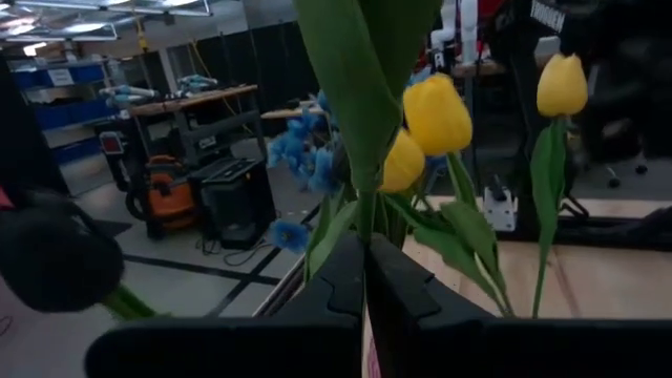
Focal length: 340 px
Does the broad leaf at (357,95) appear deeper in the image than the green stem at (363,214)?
no

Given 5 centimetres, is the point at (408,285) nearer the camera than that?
no

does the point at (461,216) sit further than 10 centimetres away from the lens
yes

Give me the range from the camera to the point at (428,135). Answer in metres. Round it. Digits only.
0.19

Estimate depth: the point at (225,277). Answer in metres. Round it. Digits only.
2.11

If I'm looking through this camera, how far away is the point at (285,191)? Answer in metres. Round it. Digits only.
3.30

